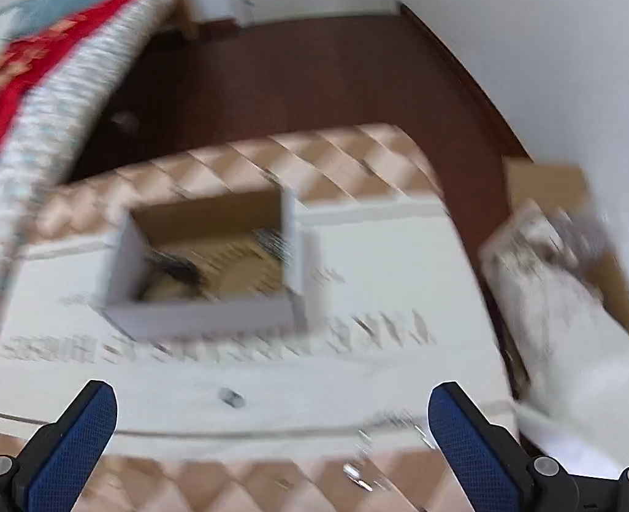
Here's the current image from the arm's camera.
- When you look at this photo, can you tell me which of the two, the spot at pixel (64, 245) or the brown cardboard box near (557, 191), is positioned farther away from the camera that took it?
- The brown cardboard box near (557, 191)
- I need to know which is nearer the camera, the white bag near (575, 326) or the spot at pixel (485, 211).
- The white bag near (575, 326)
- what depth is the spot at pixel (4, 111) at
- 23.5 inches
- What distance is the spot at pixel (406, 232) from the camera at?
- 15.9 inches
- Looking at this photo, what's the depth of the spot at pixel (280, 457)?
- 11.0 inches
